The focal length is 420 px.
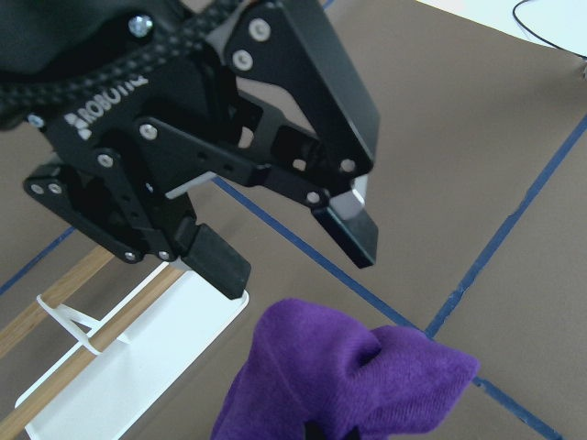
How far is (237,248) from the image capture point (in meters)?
0.484

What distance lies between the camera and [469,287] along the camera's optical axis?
41.7 cm

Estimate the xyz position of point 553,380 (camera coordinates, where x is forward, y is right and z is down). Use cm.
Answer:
(36.6, 22.4, 14.1)

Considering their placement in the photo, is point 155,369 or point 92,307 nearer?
point 155,369

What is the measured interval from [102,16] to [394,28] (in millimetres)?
580

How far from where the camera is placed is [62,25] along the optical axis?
0.118 m

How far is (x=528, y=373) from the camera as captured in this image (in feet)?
1.219

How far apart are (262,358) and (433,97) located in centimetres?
47.3

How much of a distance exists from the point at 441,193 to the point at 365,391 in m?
0.369

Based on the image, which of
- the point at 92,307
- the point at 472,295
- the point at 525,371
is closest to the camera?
the point at 525,371

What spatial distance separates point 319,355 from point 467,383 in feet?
0.180

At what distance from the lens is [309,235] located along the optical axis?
0.477 metres

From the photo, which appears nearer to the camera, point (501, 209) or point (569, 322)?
point (569, 322)

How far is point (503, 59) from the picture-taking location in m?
0.553

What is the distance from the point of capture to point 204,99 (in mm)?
137

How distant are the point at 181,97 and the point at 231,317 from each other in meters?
0.339

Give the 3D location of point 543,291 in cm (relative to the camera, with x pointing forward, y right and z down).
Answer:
(40.3, 23.7, 7.0)

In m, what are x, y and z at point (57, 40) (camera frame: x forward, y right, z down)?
(0.121, -0.068, -0.051)

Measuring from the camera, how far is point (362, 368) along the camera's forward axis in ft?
0.492

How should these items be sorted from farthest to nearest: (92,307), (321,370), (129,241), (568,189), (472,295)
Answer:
(92,307), (568,189), (472,295), (129,241), (321,370)

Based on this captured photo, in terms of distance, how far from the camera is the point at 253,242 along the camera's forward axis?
0.484m

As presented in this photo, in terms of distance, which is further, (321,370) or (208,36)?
(321,370)

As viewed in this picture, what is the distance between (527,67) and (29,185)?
22.72 inches
